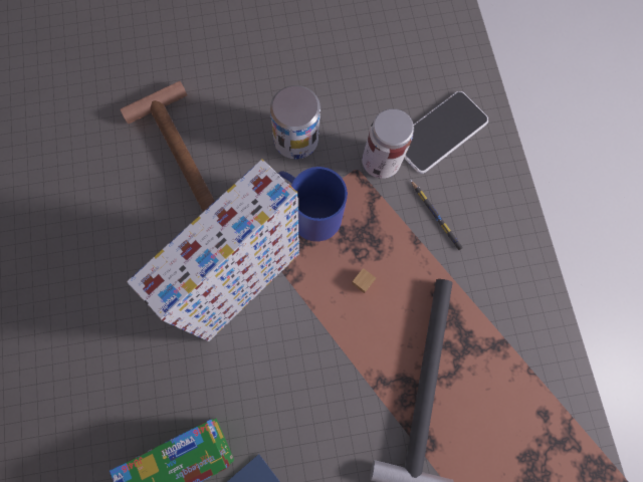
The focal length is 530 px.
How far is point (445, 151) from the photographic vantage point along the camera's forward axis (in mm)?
874

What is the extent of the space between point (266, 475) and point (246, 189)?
0.424 metres

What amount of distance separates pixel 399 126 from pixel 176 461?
0.542 meters

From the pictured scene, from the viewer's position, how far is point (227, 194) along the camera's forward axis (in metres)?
0.554

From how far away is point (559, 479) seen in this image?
0.757 m

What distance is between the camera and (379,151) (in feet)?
2.532

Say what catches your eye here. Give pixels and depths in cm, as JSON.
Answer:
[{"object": "pen", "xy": [437, 216], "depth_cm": 84.4}, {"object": "box", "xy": [180, 458], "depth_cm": 67.0}, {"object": "mug", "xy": [318, 202], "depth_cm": 84.7}, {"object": "block", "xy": [364, 280], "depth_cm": 80.3}]

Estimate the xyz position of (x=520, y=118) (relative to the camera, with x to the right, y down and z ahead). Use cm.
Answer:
(62.5, -38.4, 169.7)

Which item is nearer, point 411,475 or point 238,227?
point 238,227

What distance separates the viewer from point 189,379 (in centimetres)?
77.3

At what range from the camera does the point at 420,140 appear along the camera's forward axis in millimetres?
877

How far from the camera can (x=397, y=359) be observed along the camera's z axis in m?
0.791

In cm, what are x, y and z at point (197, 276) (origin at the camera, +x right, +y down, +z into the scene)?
(-12.6, 3.6, 53.0)

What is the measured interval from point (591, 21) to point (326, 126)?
4.521 feet

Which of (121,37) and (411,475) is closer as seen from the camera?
(411,475)

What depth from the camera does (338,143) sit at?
2.887ft

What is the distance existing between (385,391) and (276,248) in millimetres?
277

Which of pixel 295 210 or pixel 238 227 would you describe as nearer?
pixel 238 227
